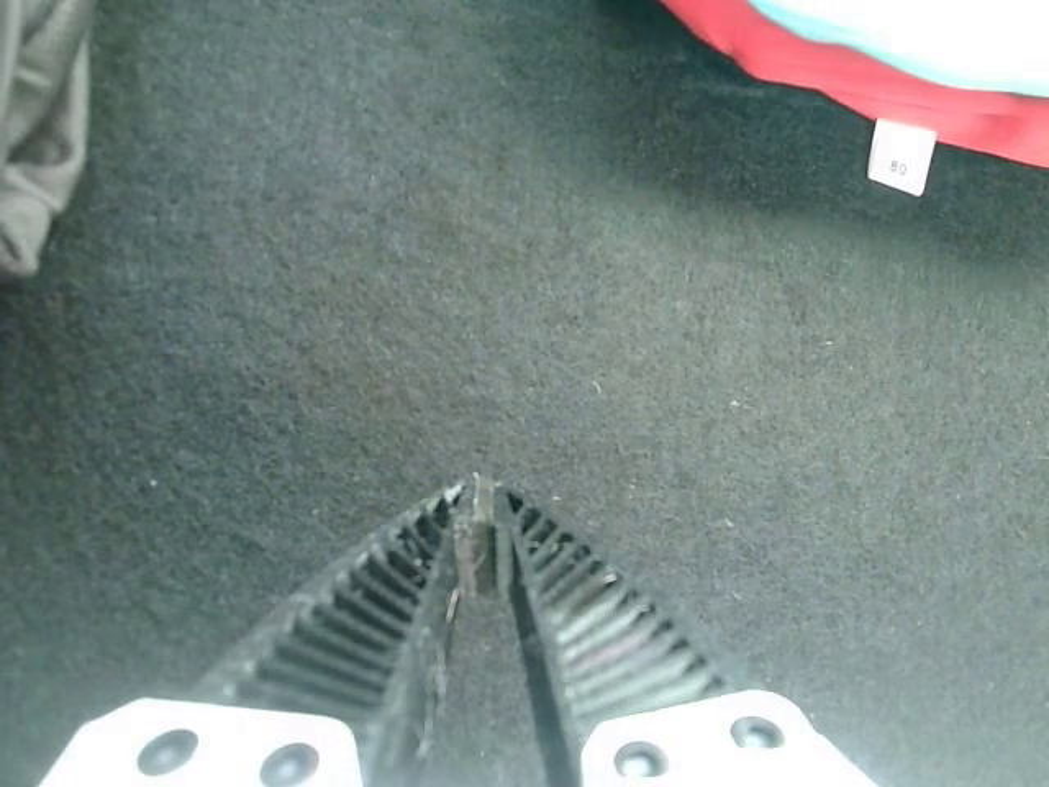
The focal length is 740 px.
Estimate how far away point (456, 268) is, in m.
0.154
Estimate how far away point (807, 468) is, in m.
0.163
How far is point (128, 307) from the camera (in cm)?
13.9
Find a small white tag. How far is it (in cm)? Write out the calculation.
Location: (900, 159)
Edges: (892, 187), (907, 125)
Size in pixels = √((907 − 892)² + (187 − 125)²) = 64 px
Actual size ≈ 1.5 cm
Distance = focal length × actual size ÷ size in pixels = 740 × 1.5 ÷ 64 = 17.3 cm
